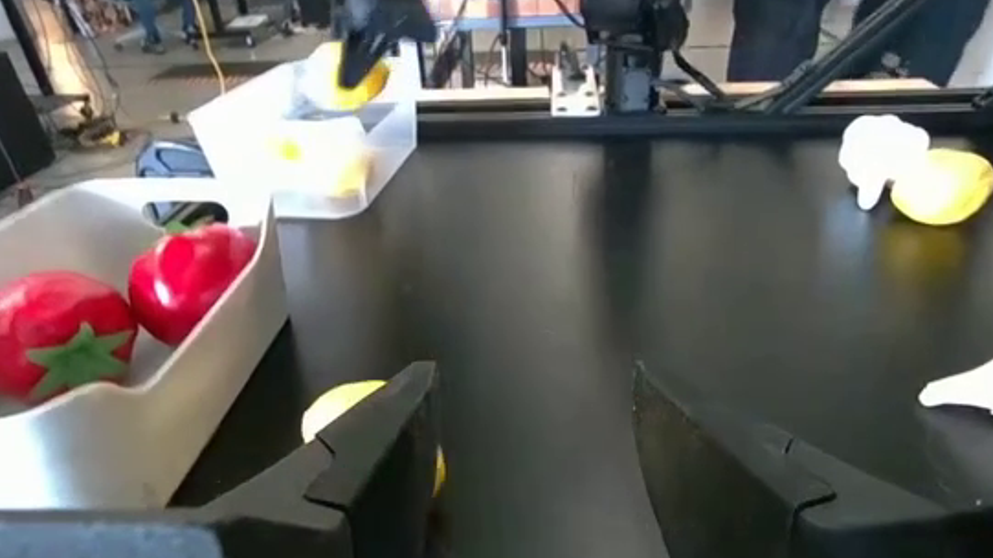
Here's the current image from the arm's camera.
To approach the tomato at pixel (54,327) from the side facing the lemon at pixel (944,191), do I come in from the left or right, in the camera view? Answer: right
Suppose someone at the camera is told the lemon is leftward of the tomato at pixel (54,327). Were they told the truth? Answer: no
